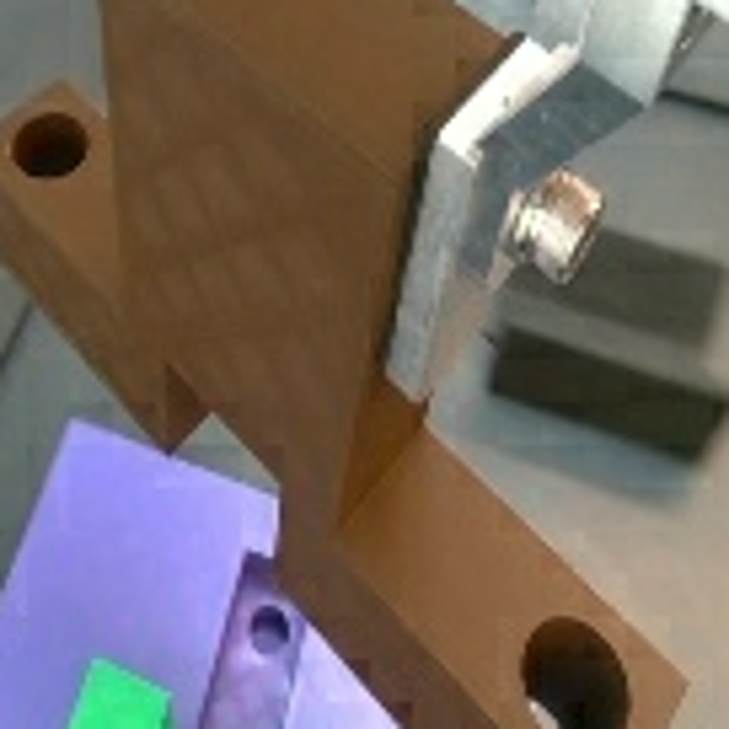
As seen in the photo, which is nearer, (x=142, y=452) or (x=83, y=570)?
(x=83, y=570)

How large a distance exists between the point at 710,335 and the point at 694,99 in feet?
0.57

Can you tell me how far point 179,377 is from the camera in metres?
0.20

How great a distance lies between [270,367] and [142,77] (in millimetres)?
46

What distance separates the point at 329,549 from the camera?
0.17 meters

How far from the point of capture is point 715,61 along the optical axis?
0.63 metres

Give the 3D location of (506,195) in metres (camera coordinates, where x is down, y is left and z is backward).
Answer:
(-0.016, -0.018, -0.113)

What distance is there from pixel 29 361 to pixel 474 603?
375mm

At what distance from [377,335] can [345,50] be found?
0.109 ft

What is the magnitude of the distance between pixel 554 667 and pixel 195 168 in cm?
11.0

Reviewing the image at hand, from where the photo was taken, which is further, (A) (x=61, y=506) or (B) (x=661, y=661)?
(A) (x=61, y=506)

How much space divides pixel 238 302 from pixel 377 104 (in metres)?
0.04

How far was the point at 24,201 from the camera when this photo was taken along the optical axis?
0.670 ft

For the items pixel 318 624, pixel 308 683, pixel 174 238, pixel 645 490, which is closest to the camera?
pixel 174 238

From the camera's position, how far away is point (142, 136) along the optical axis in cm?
15.1

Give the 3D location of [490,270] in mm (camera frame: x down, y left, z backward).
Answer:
(-10, -17, -122)

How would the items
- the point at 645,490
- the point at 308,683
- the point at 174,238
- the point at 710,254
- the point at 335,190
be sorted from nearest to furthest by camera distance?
the point at 335,190, the point at 174,238, the point at 308,683, the point at 645,490, the point at 710,254

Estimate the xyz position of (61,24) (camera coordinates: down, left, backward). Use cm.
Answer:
(-17.1, 20.1, -53.5)

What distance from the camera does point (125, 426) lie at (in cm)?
46.1

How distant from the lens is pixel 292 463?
168mm

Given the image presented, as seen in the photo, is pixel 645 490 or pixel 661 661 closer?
pixel 661 661

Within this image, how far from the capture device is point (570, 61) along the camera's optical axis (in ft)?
0.34

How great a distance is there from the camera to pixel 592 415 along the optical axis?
490 millimetres
